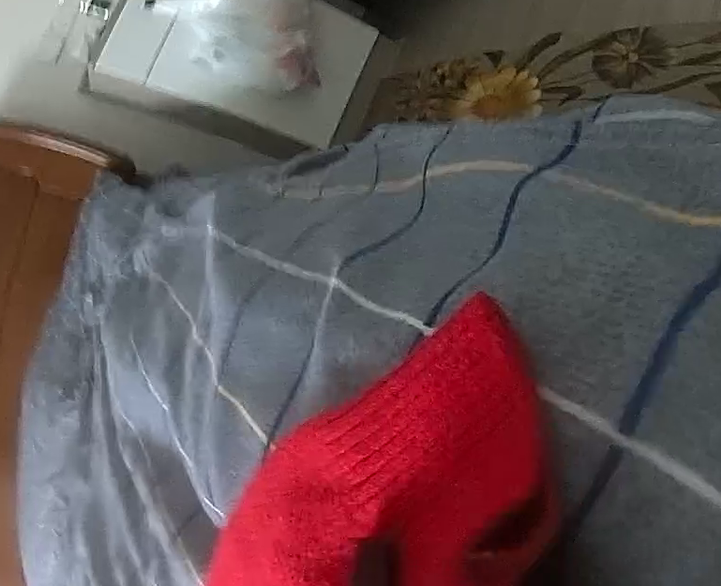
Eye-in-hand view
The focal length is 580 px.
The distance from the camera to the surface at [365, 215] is 199 millimetres.
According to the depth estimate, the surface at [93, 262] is 1327 millimetres from the camera.
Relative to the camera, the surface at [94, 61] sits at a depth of 1262 millimetres.
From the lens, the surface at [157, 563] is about 280 millimetres away.
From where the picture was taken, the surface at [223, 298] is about 246 millimetres away.
